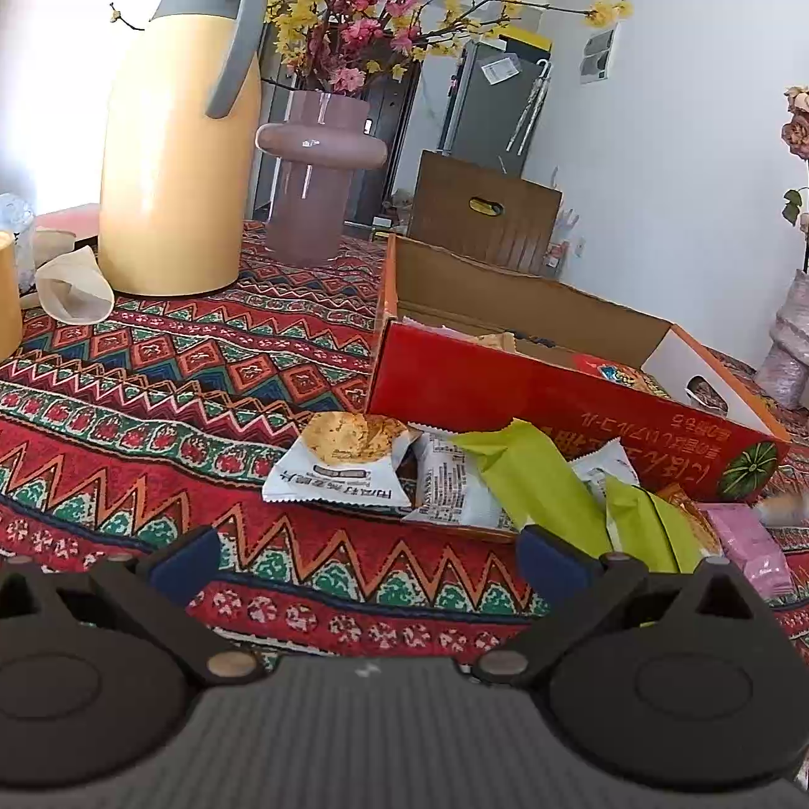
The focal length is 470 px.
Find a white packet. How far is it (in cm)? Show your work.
Pixel: (300, 476)
Endpoints: (274, 466), (395, 468)
Apparent size = sqrt((395 - 274)^2 + (468 - 466)^2) = 121 px
True size: about 5.4 cm
Distance = focal length * true size / apparent size = 470 * 5.4 / 121 = 21.0 cm
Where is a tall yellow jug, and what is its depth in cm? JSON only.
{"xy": [186, 91], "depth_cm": 26.6}
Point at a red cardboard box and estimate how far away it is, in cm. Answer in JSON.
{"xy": [438, 380], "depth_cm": 23.3}
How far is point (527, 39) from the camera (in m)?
2.217
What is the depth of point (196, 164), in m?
0.305
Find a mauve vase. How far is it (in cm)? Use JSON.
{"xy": [320, 144], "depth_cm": 42.2}
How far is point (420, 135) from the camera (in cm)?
391.3
